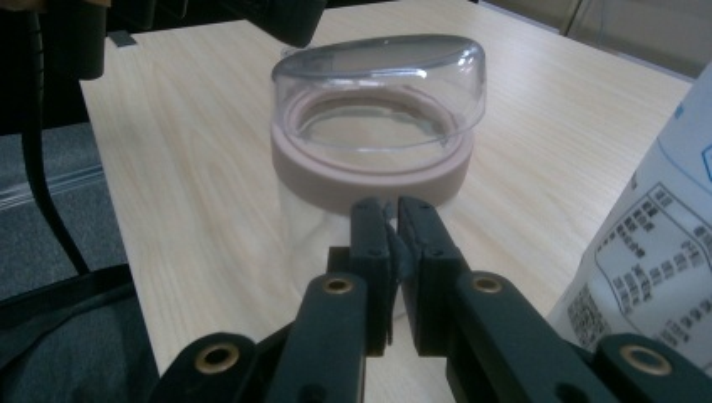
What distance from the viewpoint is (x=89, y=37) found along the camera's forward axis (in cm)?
19.9

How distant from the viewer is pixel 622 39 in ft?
4.835

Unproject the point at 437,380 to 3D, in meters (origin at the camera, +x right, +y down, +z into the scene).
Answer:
(0.037, 0.081, 0.163)

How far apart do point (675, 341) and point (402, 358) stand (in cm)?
11.1

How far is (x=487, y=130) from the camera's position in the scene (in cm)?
32.8

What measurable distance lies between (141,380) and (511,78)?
447mm

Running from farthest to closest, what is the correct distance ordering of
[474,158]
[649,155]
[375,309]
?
[474,158], [649,155], [375,309]

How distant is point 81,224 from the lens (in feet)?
3.446

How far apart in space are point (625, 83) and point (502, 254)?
0.348m

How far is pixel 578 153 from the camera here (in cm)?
30.8

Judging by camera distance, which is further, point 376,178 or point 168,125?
point 168,125

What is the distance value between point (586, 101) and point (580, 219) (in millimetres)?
199

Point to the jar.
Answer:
(378, 101)

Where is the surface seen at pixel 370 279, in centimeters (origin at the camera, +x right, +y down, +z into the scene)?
(0.3, 1.6, 7.3)

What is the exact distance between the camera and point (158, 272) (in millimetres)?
197

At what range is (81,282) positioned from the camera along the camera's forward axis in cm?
39.7

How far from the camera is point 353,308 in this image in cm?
6.0

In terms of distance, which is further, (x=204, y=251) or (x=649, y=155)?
(x=204, y=251)
